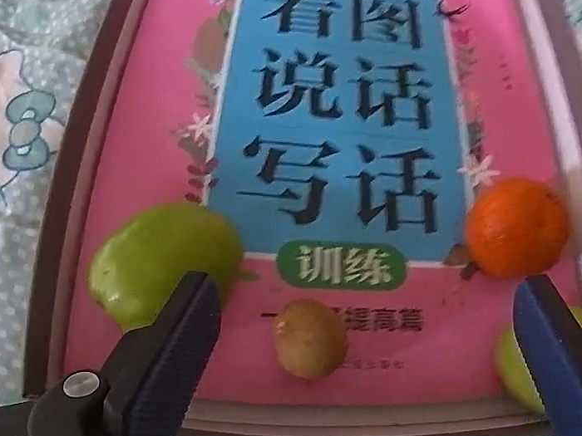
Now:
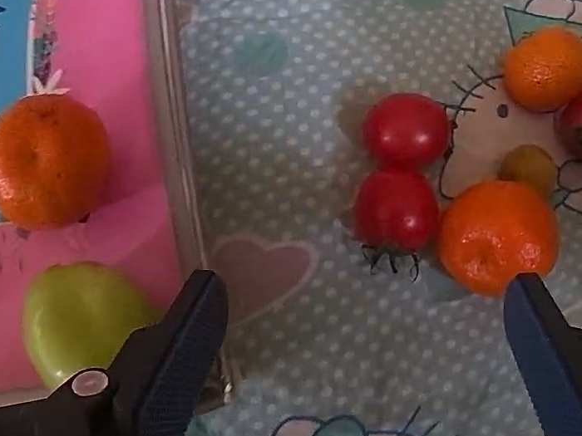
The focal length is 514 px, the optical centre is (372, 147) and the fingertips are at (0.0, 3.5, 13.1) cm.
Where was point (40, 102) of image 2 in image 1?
[534, 184]
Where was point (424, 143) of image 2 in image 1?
out of view
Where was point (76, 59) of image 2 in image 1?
[503, 150]
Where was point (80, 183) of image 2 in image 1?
[552, 253]
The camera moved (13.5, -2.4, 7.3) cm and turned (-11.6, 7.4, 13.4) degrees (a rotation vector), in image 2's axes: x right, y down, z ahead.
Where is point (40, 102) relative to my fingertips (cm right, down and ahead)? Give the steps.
In image 1: (534, 184)
Lens distortion: too large to triangulate
Estimated depth ≈ 12.8 cm
Right of the camera ≈ -9.8 cm
Down from the camera ≈ -1.3 cm
Offset = (right, down, depth) - fingertips = (-9.8, -1.3, 12.8) - (0.0, 3.5, 13.1) = (-9.8, -4.8, -0.3) cm
Between the fingers? no
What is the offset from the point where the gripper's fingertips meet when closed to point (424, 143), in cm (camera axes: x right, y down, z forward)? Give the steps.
In image 1: out of view, so can't triangulate
Estimated depth ≈ 17.9 cm
Right of the camera = (x - centre x) * depth / focal length = (424 - 372) * 17.9 / 514 = 1.8 cm
Down from the camera = (y - centre y) * depth / focal length = (143 - 147) * 17.9 / 514 = -0.1 cm
Offset = (right, down, depth) - fingertips = (1.8, -0.1, 17.9) - (0.0, 3.5, 13.1) = (1.8, -3.6, 4.8) cm
Between the fingers? no
